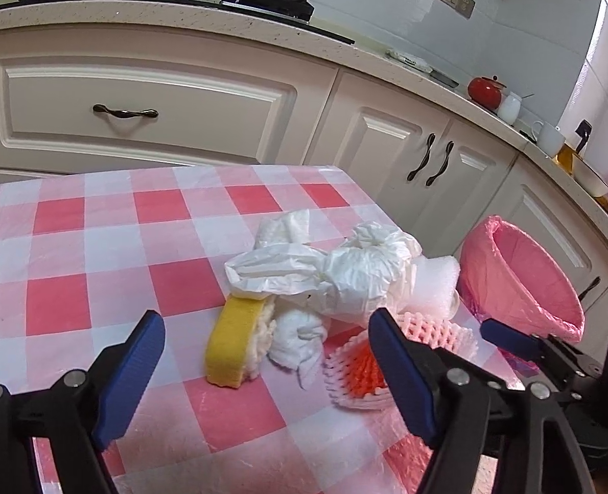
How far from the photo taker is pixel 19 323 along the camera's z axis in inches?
6.39

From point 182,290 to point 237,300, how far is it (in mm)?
79

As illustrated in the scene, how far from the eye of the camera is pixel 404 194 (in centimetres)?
75.8

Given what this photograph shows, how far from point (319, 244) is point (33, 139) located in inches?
24.11

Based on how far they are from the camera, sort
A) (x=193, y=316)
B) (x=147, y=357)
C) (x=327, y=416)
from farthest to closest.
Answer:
(x=193, y=316) > (x=327, y=416) > (x=147, y=357)

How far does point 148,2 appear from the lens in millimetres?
327

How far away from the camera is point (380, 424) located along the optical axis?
220mm

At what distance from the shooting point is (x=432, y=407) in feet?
0.23

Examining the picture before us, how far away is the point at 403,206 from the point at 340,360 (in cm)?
61.7

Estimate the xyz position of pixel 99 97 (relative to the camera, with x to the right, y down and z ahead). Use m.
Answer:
(-0.363, -0.270, 0.433)

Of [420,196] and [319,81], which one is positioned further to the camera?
[420,196]

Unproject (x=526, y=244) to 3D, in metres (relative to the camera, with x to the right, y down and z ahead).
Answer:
(0.410, 0.001, 0.473)

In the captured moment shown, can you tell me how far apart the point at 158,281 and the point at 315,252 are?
5.46 inches

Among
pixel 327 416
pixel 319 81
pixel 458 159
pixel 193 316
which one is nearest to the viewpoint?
pixel 327 416

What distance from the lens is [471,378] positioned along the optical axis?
0.07 metres

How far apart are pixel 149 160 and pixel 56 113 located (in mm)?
225

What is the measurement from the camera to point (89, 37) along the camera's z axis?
345mm

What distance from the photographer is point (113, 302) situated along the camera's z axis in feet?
0.70

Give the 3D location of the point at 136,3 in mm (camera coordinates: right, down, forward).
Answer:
(-243, -373, 321)

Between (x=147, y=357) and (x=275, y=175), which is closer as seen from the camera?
(x=147, y=357)

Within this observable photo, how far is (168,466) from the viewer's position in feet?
0.48

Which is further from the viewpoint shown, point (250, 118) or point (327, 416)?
point (250, 118)

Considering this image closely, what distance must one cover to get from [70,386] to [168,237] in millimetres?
242
